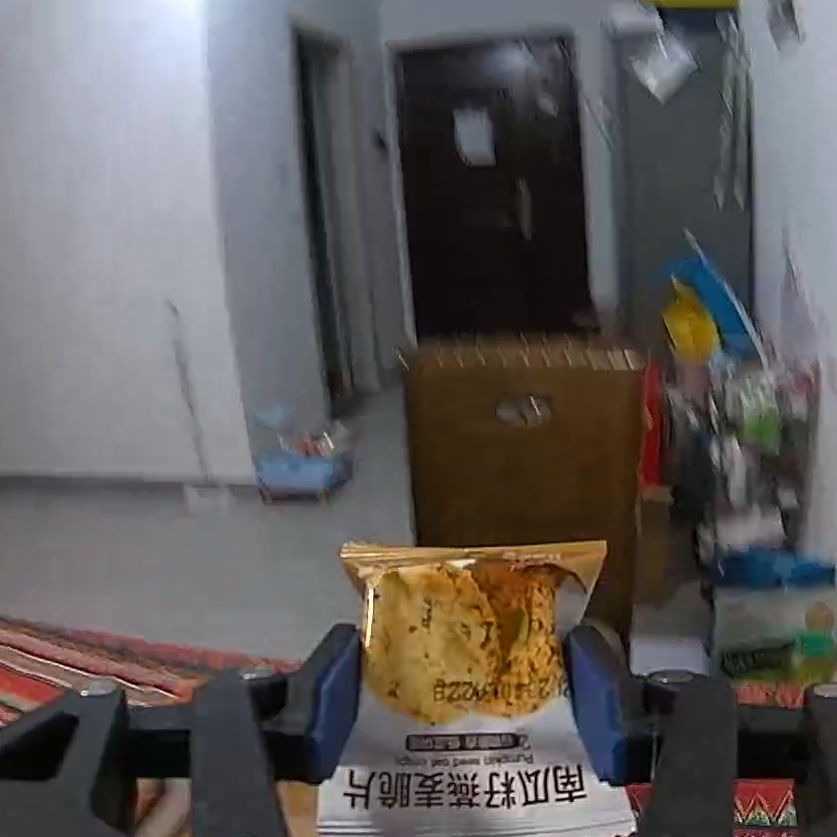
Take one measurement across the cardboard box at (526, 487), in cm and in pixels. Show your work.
True size: about 36.7 cm
Endpoints: (411, 485), (637, 489)
Size in the image = sqrt((637 - 411)^2 + (489 - 485)^2) = 226 px
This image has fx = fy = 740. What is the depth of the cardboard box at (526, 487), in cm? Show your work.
Depth = focal length * true size / size in the image = 740 * 36.7 / 226 = 120.2 cm
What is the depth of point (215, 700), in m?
0.088
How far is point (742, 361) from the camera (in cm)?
209.4
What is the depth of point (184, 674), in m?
0.677
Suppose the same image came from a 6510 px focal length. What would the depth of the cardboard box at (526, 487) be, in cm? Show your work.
Depth = focal length * true size / size in the image = 6510 * 36.7 / 226 = 1057.2 cm
